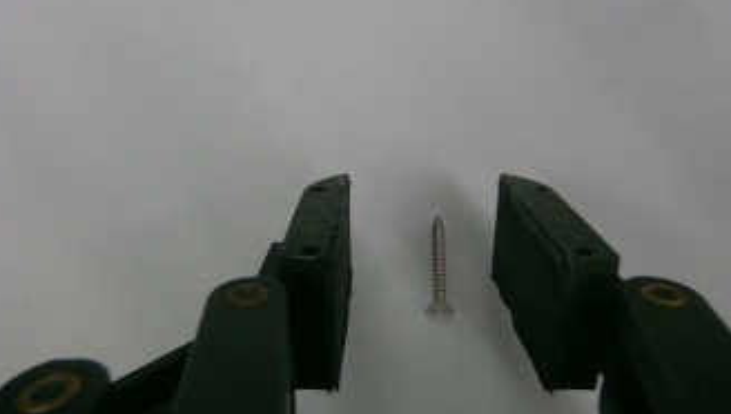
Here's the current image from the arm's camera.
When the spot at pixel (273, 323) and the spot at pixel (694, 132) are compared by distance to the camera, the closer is the spot at pixel (273, 323).
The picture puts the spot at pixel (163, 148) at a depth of 133mm.
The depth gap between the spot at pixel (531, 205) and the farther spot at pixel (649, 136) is 40mm.
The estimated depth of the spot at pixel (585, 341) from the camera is 72mm.
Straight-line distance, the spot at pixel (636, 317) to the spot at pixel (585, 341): 12mm.
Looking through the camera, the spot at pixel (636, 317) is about 62mm away.
